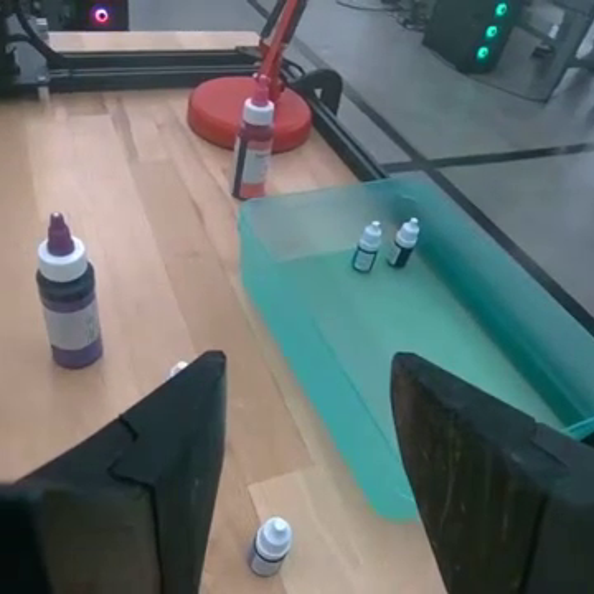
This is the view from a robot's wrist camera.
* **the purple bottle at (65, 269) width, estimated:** 3 centimeters
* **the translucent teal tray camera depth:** 46 centimeters
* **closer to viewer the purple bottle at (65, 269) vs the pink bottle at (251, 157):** the purple bottle
